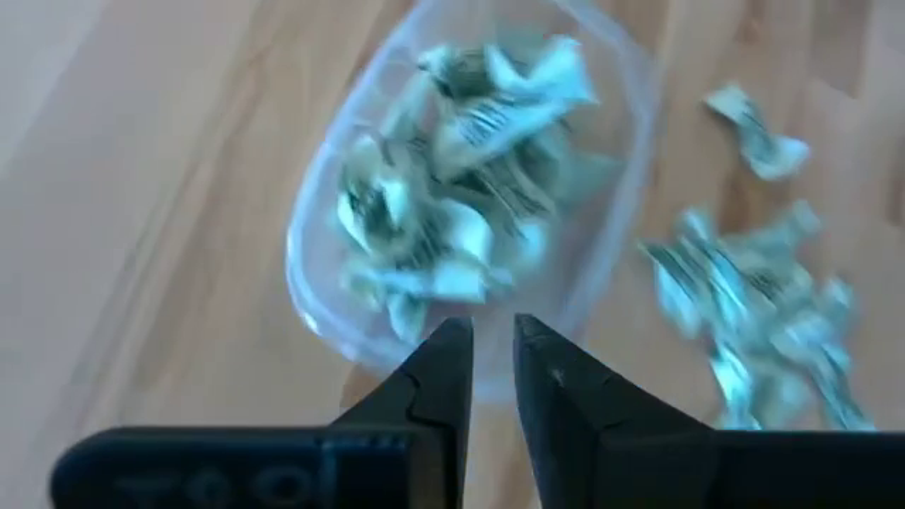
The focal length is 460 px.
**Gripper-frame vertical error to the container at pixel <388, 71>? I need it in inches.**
It's 2.5 inches up.

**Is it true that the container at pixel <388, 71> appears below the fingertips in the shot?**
No.

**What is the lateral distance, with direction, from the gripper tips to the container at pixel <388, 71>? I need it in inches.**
Roughly 1.5 inches left.

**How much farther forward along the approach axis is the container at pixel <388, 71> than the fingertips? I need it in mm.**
107 millimeters or so.

